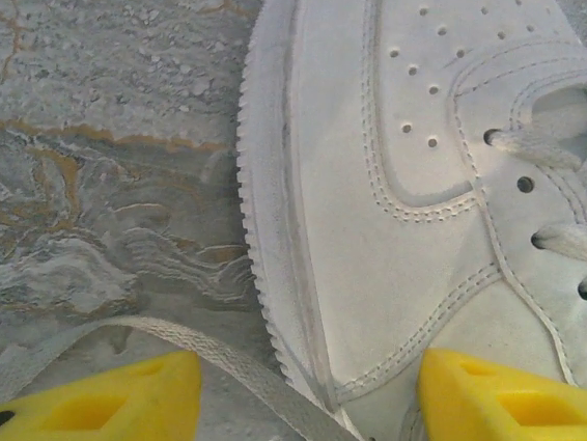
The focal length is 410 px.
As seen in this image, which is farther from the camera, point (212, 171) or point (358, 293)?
point (212, 171)

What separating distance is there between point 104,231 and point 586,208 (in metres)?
0.128

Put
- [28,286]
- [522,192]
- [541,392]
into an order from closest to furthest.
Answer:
[541,392] → [522,192] → [28,286]

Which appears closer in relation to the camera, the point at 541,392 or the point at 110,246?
the point at 541,392

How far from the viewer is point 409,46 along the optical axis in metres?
0.099

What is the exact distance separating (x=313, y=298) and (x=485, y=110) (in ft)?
0.197

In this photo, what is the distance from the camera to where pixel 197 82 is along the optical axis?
13.6 centimetres

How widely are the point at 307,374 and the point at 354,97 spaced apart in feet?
0.228

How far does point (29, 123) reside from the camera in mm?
121

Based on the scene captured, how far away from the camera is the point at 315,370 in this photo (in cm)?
9.9

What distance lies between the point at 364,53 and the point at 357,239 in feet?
0.154

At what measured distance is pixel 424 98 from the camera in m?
0.096

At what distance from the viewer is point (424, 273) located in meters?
0.093

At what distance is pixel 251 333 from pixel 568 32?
0.126 m

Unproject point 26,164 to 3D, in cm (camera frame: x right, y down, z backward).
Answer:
(-7.8, -1.6, -12.0)

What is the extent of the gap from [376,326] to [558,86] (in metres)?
0.069

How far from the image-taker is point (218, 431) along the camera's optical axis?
13.1 centimetres

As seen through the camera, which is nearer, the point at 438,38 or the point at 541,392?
the point at 541,392

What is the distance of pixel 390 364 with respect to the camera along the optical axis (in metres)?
0.093

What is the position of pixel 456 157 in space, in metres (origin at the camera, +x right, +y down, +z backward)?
(0.037, -0.014, -0.092)

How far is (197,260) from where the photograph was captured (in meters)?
0.133

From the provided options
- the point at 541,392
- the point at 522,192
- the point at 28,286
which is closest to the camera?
the point at 541,392

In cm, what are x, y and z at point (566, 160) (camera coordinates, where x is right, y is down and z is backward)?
(6.0, -1.3, -8.7)
